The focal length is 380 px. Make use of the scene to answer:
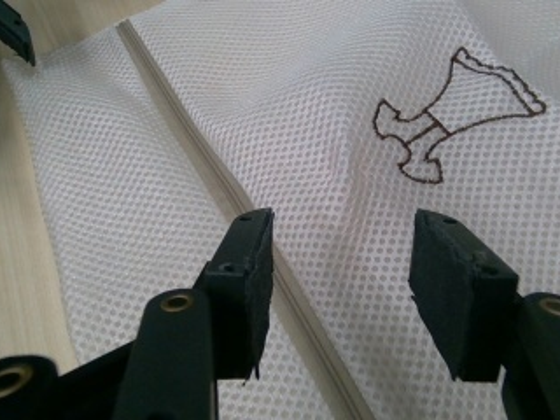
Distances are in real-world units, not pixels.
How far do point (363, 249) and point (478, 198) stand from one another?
5.5 centimetres

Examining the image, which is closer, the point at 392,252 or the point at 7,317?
the point at 392,252

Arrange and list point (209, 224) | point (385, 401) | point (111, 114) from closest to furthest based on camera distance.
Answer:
point (385, 401) → point (209, 224) → point (111, 114)

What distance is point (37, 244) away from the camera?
0.202m

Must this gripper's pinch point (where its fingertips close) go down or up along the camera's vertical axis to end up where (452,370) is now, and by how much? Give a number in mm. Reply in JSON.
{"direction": "down", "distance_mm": 25}

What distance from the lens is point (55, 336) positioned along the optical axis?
0.586 ft

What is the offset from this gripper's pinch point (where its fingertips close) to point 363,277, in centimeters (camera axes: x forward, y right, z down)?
(4.3, 1.8, 1.9)

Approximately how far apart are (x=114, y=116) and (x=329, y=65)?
0.125m

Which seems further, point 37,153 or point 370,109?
point 37,153

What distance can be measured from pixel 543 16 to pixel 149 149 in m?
0.231

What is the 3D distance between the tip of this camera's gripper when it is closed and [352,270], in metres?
0.050

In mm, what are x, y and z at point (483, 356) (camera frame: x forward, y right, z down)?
(72, 40, 29)

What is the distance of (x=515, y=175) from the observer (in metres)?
0.155

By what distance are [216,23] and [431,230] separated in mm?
219

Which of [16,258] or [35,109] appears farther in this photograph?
[35,109]

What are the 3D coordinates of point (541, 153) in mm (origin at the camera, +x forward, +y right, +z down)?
(155, 112, -24)

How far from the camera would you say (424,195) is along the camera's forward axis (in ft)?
0.534

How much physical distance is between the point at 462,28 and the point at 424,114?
0.057 m

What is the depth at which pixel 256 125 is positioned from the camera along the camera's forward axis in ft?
0.652

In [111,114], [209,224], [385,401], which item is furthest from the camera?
[111,114]

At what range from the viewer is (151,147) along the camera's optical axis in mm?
207

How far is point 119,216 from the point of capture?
0.199 m

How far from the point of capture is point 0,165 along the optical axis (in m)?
0.230

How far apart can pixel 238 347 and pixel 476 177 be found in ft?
0.442

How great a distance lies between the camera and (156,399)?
4.8cm

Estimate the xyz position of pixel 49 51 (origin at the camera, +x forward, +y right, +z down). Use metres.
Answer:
(0.265, -0.154, -0.107)

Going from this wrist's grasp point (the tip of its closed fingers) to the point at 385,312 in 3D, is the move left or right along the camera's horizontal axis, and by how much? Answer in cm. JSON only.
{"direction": "right", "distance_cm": 2.6}
